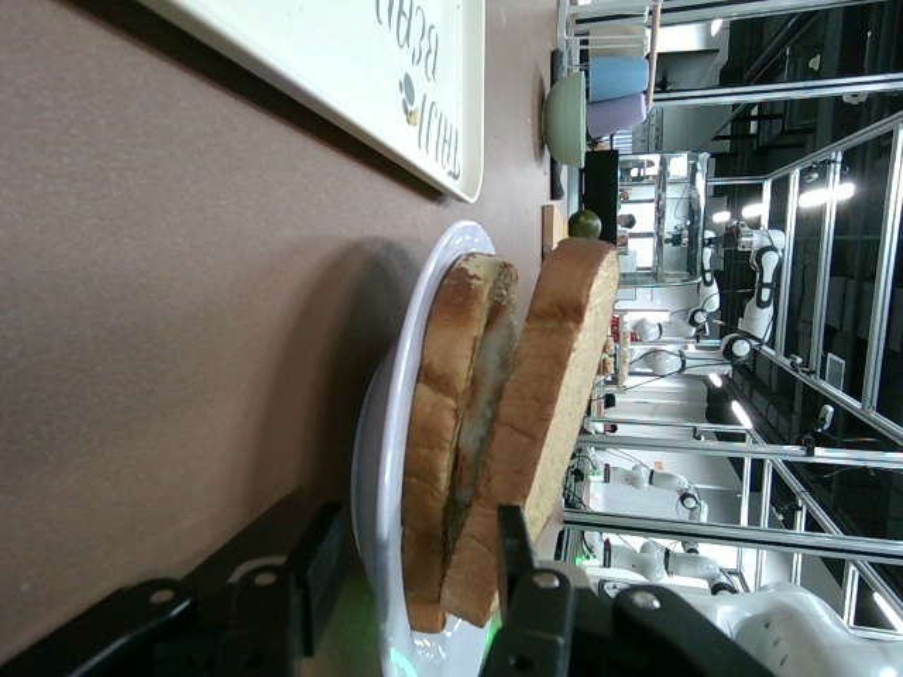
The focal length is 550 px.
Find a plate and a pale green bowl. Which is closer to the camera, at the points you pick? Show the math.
Plate: at (453, 652), depth: about 24.4 cm
Pale green bowl: at (566, 102), depth: about 75.3 cm
Depths: 24.4 < 75.3
Answer: plate
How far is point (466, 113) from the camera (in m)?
0.341
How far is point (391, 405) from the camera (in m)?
0.158
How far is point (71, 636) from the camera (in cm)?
9.5
